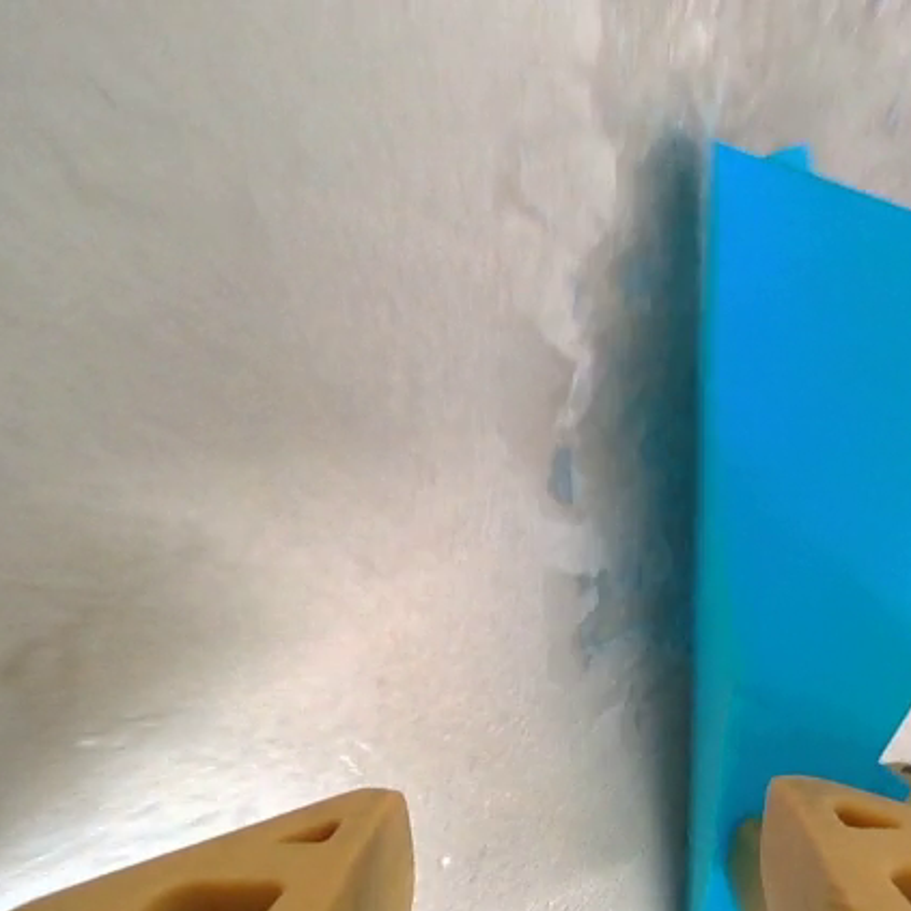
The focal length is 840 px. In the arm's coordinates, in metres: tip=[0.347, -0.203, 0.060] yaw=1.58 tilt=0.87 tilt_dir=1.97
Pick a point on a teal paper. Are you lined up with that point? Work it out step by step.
Teal paper: at (905, 371)
Spot straight below the gripper: (352, 707)
Error right in the picture: about 0.079 m
Error up in the picture: about 0.050 m
Picture right, in the arm's axes = (cos(yaw), sin(yaw)) = (cos(1.58), sin(1.58)) = (-0.009, 1.000)
Picture up, in the arm's axes = (-sin(yaw), cos(yaw)) = (-1.000, -0.009)
Move = error right * picture right + error up * picture up = 0.079 * (-0.009, 1.000) + 0.050 * (-1.000, -0.009) = (-0.051, 0.079) m
Goal = tip + move = (0.347, -0.203) + (-0.051, 0.079) = (0.296, -0.124) m
Distance to move = sqrt((-0.051)^2 + 0.079^2) = 0.094 m
Lined up (within 0.02 m)? 0.094 >= 0.02, so no
